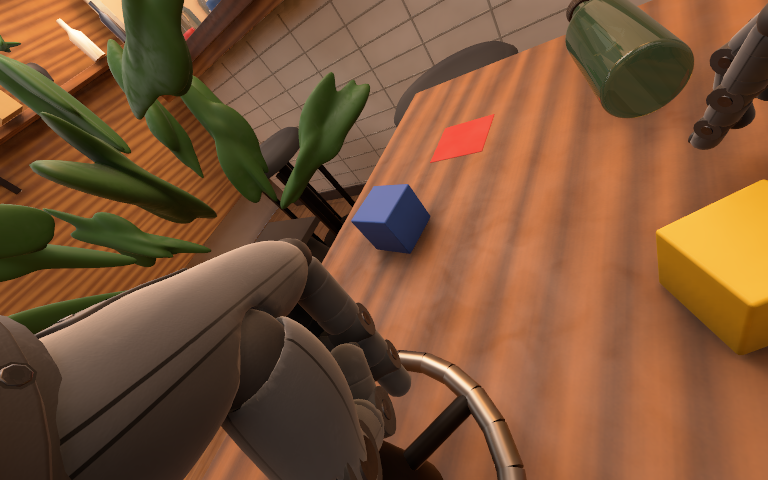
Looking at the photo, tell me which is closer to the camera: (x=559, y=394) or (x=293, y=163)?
(x=559, y=394)

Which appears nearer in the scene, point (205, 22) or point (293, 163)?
point (205, 22)

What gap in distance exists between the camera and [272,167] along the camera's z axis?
4.786 ft

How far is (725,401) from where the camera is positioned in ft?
0.536

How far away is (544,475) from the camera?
0.183 metres

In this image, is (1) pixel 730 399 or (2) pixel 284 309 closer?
(2) pixel 284 309

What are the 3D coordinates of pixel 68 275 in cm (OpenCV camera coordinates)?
(-164.6, 18.5, 171.6)

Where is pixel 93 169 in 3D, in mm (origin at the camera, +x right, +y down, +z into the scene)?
(-430, -104, 487)

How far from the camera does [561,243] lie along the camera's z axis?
266 millimetres

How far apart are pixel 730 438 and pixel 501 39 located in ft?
4.201

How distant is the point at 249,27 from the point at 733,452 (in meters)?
1.713

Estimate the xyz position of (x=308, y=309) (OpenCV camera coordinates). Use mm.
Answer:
(-33, 30, 142)

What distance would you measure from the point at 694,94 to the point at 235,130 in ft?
4.004

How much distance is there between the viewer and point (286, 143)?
1482 mm

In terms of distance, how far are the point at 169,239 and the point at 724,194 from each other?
145.4 centimetres

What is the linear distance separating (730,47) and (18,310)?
8.001ft

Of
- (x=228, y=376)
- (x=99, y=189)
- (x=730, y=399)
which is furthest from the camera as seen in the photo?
(x=99, y=189)

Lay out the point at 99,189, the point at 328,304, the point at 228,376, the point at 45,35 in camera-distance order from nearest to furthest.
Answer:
1. the point at 228,376
2. the point at 328,304
3. the point at 99,189
4. the point at 45,35

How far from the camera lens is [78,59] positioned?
1778mm

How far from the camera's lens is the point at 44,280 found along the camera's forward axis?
5.411ft

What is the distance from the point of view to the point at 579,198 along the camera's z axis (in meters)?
0.283

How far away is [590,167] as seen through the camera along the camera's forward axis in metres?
0.297

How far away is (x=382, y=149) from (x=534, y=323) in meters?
1.651
